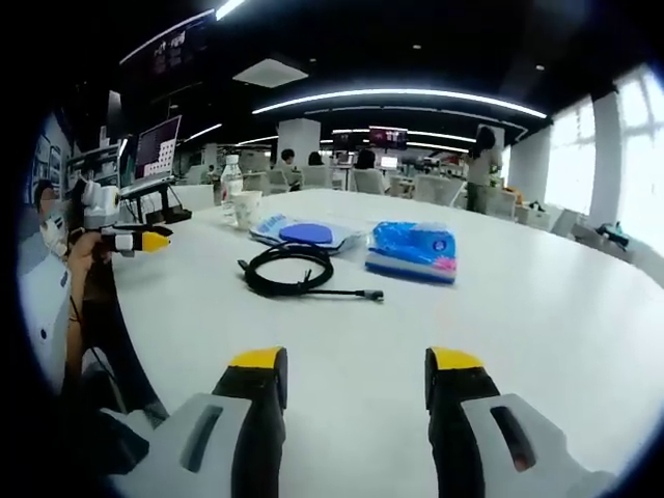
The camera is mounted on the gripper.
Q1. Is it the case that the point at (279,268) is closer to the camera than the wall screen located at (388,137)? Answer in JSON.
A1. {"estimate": true}

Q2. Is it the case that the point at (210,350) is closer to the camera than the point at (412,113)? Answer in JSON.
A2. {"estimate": true}

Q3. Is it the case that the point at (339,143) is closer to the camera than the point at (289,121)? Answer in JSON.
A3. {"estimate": true}

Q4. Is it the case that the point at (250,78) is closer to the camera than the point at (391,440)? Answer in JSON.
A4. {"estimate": false}

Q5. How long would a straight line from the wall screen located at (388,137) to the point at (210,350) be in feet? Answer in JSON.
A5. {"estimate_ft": 12.4}

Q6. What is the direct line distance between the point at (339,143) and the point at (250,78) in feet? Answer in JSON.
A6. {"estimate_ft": 7.5}

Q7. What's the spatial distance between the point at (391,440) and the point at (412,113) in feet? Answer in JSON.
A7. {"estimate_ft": 21.4}

